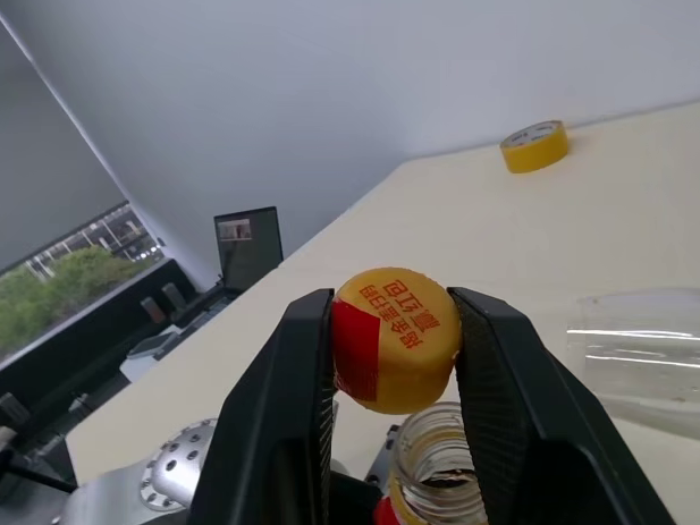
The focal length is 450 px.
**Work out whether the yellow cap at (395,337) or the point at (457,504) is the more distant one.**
The point at (457,504)

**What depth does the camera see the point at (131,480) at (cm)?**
23.4 cm

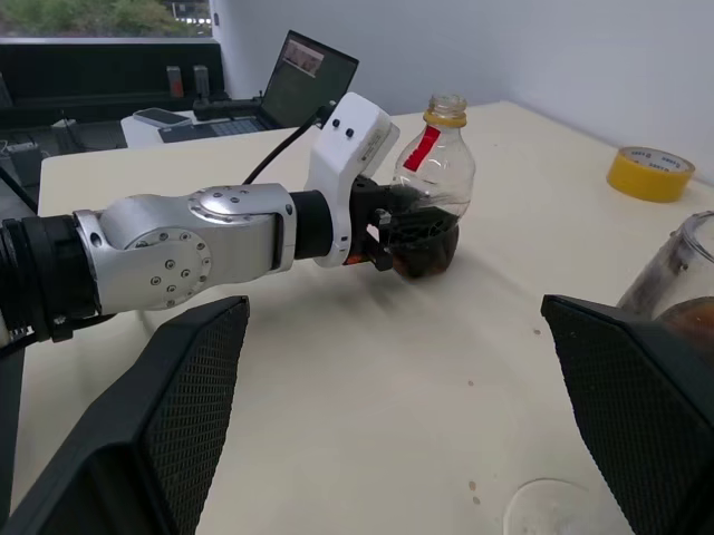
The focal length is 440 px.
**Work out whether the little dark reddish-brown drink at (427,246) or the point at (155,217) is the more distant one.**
The little dark reddish-brown drink at (427,246)

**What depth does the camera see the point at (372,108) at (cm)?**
27.9 cm

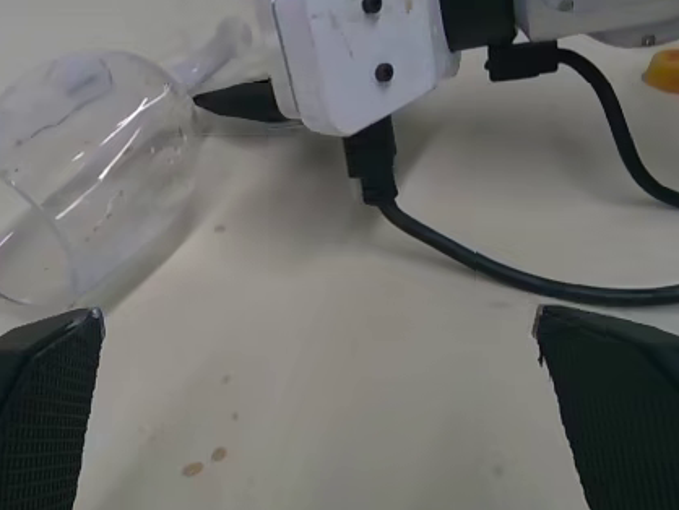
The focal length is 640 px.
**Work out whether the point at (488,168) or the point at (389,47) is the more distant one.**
The point at (488,168)

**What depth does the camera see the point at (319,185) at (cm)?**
27.1 cm

